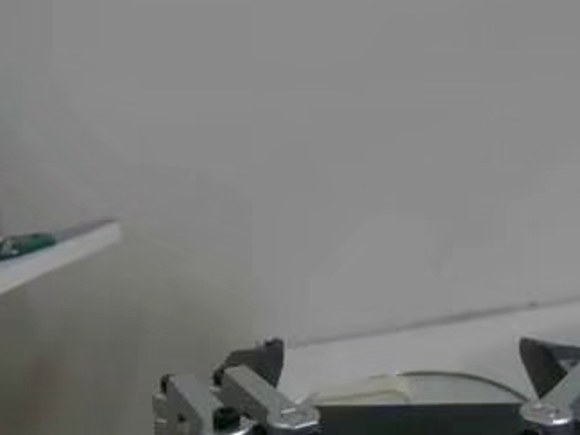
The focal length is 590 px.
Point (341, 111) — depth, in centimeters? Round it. 69 centimeters.
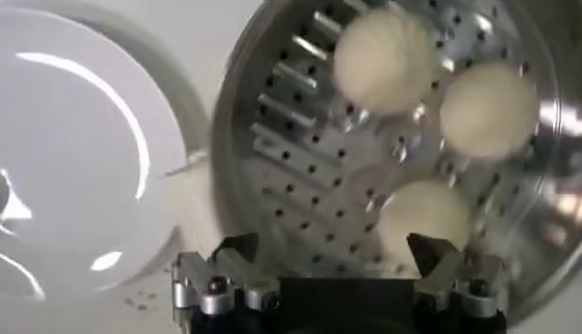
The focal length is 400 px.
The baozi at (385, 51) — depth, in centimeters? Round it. 25 centimeters.
